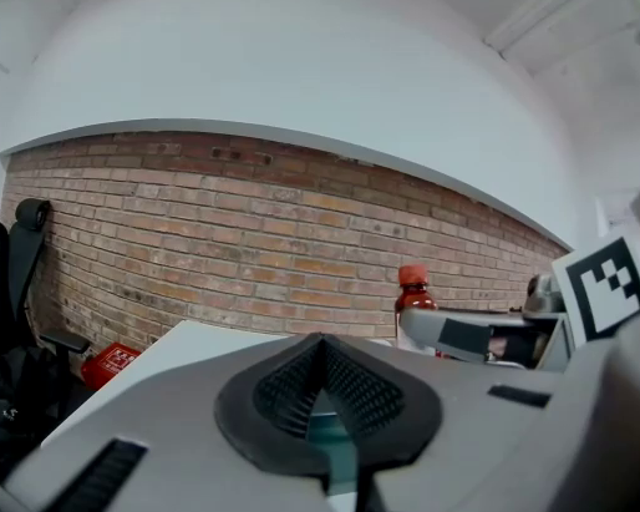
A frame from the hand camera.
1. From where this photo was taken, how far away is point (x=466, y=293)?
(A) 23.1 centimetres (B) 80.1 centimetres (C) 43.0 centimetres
B
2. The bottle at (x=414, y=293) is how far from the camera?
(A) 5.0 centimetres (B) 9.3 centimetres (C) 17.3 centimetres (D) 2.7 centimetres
C
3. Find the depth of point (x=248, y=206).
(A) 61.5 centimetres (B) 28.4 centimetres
A
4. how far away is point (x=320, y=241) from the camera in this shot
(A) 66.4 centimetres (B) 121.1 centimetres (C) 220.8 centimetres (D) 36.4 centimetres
A
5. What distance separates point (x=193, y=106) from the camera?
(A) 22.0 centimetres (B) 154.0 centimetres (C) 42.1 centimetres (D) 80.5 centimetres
C
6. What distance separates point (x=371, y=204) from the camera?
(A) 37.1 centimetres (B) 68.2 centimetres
B
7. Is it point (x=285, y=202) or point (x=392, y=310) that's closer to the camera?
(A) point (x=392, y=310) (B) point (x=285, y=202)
B
